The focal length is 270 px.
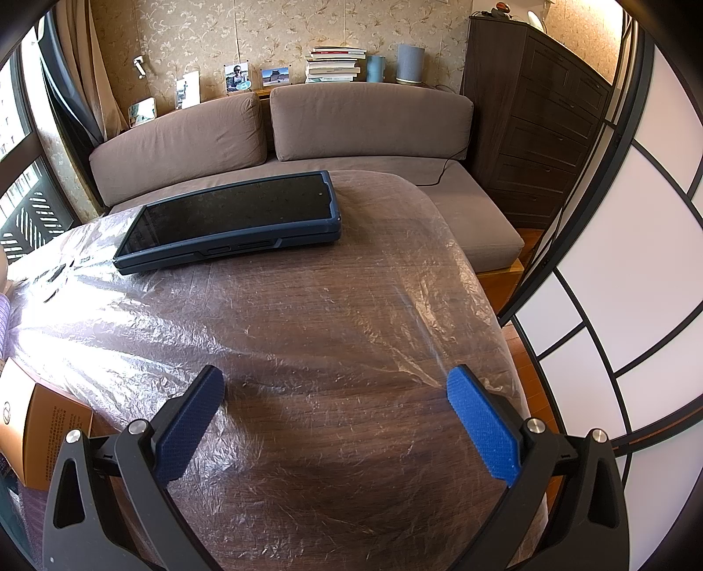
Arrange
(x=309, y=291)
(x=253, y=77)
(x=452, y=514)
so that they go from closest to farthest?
(x=452, y=514), (x=309, y=291), (x=253, y=77)

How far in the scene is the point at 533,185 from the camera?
1.11 meters

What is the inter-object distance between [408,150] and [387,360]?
1.24 meters

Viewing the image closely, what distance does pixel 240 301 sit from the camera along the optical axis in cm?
13.3

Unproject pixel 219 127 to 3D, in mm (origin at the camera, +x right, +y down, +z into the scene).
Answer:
(-511, -707, 892)

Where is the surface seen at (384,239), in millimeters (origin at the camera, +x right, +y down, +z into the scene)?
(26, -34, 159)

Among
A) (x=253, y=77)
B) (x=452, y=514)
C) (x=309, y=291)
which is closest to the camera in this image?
(x=452, y=514)

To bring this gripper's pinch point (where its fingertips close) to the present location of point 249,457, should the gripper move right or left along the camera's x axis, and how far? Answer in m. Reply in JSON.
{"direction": "left", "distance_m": 0.038}

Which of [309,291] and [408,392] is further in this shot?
[309,291]

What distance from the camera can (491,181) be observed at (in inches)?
43.67

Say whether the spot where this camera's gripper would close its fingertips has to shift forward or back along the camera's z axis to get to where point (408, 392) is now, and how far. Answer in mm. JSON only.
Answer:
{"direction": "back", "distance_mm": 23}

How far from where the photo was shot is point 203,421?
83 mm

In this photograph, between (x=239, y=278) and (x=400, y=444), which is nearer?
(x=400, y=444)

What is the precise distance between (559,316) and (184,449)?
106.5 cm

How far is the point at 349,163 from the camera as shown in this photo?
3.537 ft

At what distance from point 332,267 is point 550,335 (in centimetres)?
102.4

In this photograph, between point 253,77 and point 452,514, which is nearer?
point 452,514

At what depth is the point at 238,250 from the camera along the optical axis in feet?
0.48

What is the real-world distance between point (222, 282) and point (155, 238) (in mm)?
61

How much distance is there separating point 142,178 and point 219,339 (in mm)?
1348

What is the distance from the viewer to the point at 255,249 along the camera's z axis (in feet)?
0.48

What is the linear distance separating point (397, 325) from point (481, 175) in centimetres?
137.7

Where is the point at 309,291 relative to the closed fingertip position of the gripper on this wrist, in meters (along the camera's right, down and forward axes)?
(-0.017, -0.038, 0.007)

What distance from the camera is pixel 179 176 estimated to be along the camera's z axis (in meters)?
1.00

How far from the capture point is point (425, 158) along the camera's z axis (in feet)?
3.76

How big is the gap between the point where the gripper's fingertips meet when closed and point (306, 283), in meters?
0.05

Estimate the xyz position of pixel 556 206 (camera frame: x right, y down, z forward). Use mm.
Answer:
(1323, -546, 1197)
